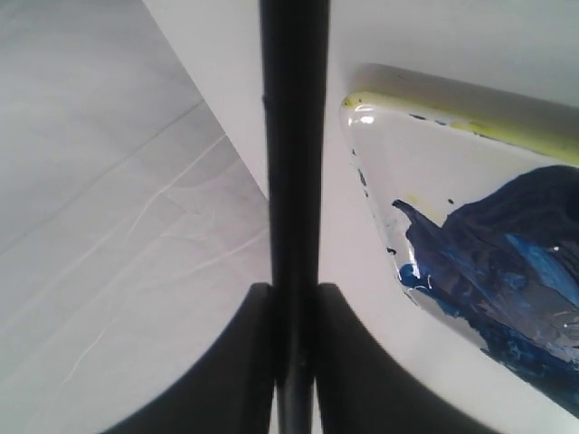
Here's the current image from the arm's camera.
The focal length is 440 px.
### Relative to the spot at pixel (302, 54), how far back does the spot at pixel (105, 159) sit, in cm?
Roughly 38.9cm farther from the camera.

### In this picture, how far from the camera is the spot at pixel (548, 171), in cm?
Approximately 15.6cm.

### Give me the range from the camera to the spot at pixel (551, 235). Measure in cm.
Roughly 17.7cm from the viewpoint.

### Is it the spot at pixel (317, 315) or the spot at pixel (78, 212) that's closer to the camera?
I'd say the spot at pixel (317, 315).

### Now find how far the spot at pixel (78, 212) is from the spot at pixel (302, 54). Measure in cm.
~45.2cm

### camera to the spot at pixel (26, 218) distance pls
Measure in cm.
It's 44.2cm away.

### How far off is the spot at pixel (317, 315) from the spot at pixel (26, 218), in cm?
Roughly 43.1cm in a straight line.

